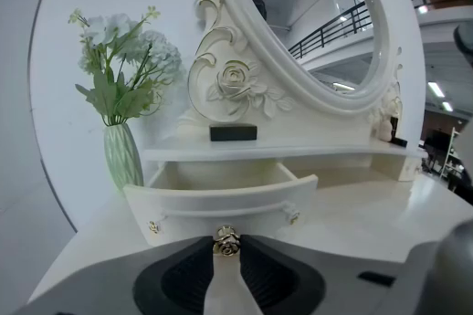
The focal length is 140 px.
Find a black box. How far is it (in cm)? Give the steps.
Location: (232, 132)
Edges: (209, 133), (257, 133)
Apparent size = 257 − 209 = 48 px
True size ≈ 6.2 cm
Depth = focal length × true size ÷ apparent size = 140 × 6.2 ÷ 48 = 18.1 cm
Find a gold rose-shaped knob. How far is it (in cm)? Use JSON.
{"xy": [226, 240], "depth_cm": 9.8}
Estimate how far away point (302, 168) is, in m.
0.291
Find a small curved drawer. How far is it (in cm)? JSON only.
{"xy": [223, 205], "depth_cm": 10.1}
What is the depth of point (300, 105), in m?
0.248
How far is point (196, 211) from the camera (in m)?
0.102
